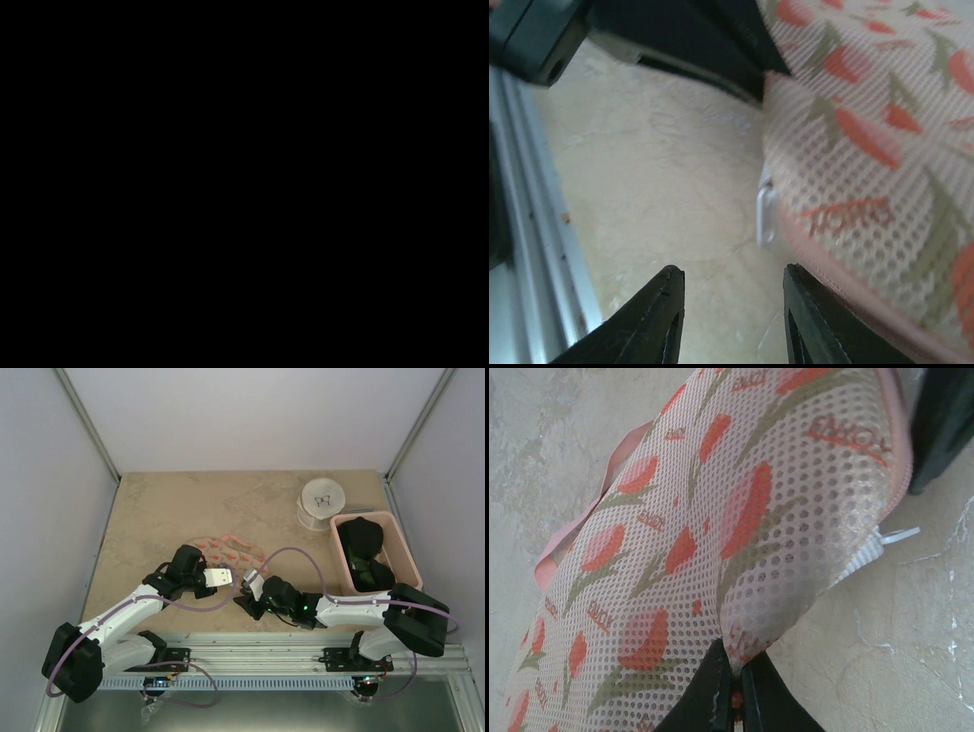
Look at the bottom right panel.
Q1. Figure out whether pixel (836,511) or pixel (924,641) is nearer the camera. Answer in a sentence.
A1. That's pixel (836,511).

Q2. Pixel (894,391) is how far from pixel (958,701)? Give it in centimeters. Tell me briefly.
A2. About 14.8 cm apart.

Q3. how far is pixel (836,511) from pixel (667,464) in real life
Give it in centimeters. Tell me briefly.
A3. Roughly 10.1 cm in a straight line.

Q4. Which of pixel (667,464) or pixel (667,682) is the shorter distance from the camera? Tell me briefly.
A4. Pixel (667,682), I think.

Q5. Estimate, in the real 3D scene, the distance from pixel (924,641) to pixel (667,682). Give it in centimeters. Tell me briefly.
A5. Around 13.2 cm, point to point.

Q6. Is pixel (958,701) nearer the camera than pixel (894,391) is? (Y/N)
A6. N

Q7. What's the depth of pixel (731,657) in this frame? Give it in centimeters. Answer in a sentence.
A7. The camera is 7.2 cm from pixel (731,657).

